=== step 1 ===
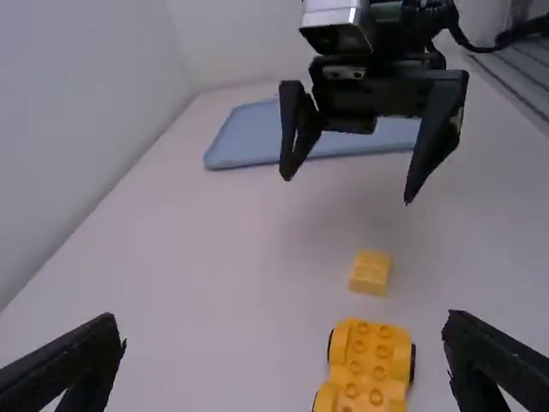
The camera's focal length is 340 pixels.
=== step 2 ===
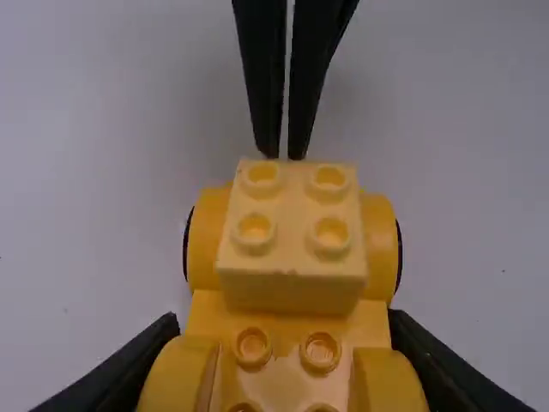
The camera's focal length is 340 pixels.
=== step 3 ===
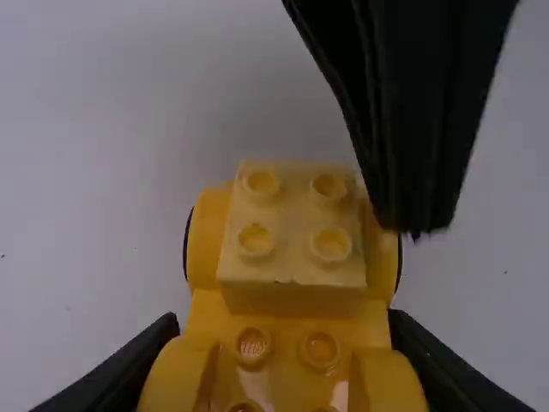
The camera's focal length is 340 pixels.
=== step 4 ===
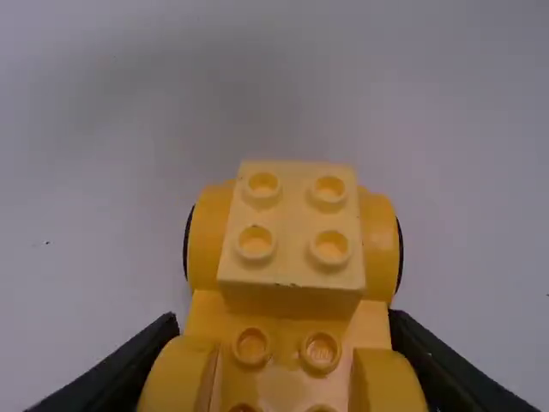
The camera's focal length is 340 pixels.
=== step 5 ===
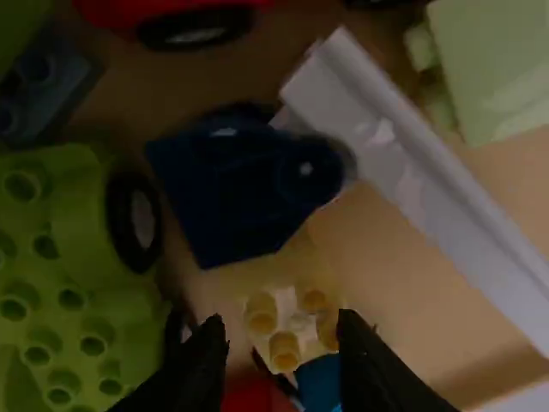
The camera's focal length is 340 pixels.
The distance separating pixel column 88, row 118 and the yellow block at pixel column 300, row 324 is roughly 0.086 m.
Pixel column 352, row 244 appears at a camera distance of 0.114 m.
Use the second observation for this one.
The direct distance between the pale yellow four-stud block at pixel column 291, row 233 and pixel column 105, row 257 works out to 0.075 m.
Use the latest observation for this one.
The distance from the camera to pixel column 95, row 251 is 0.082 m.
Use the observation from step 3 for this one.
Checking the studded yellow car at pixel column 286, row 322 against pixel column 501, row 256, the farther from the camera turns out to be pixel column 501, row 256.
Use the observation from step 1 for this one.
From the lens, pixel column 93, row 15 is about 0.594 m away.
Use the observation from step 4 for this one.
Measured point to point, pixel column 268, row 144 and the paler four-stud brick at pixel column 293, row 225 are 0.080 m apart.
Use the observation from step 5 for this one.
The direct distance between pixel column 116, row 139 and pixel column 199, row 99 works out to 0.027 m.
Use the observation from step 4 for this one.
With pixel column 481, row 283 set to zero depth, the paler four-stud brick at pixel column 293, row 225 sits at -0.040 m.
